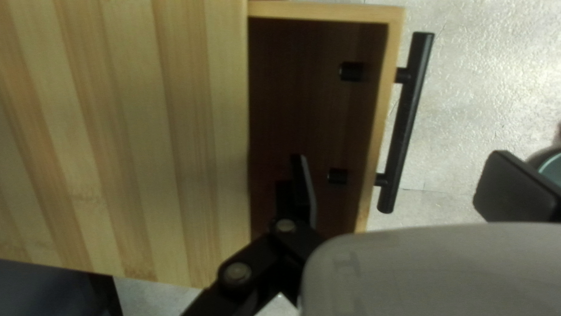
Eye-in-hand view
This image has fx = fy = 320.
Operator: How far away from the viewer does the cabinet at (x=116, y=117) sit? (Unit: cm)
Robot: Roughly 14.7 cm.
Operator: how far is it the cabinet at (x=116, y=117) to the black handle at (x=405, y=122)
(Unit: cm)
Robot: Roughly 13.8 cm.
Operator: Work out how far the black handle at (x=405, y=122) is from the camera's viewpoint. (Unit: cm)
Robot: Roughly 15.5 cm.
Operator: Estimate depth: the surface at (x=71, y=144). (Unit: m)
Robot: Roughly 0.157 m.
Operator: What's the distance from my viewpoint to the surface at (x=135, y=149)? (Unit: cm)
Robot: Roughly 15.3 cm.
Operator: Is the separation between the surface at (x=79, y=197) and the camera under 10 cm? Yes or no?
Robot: No.
